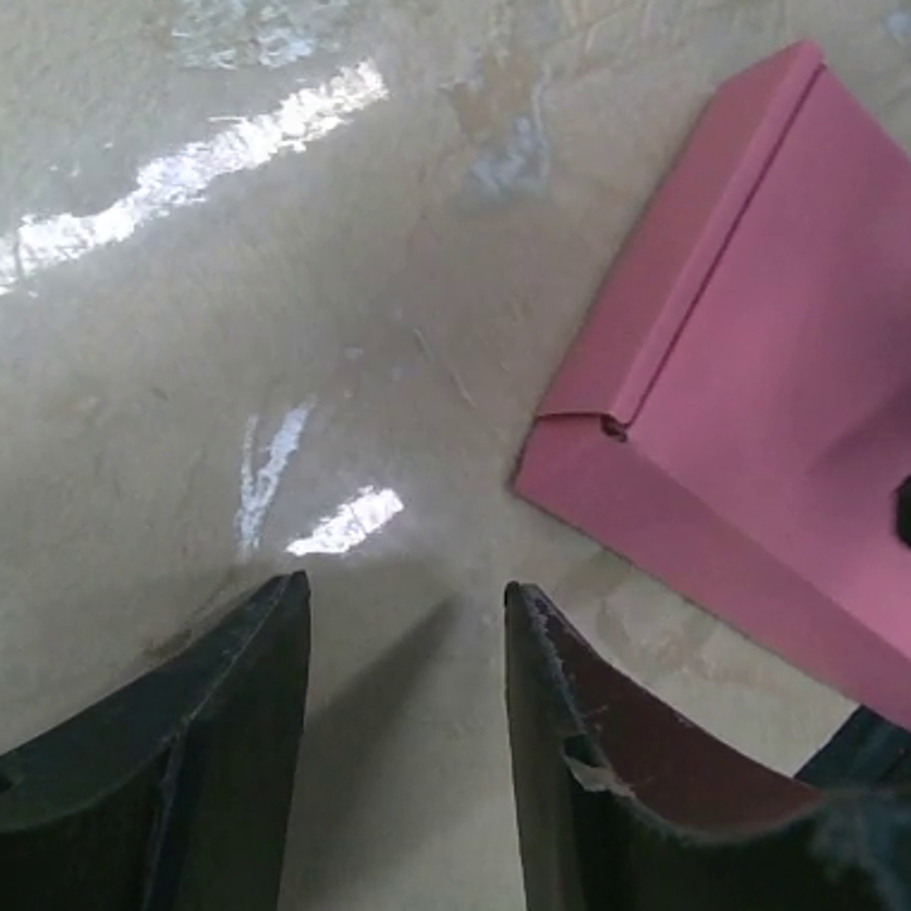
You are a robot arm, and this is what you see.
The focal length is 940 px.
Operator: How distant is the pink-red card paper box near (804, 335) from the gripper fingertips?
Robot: approximately 8.5 centimetres
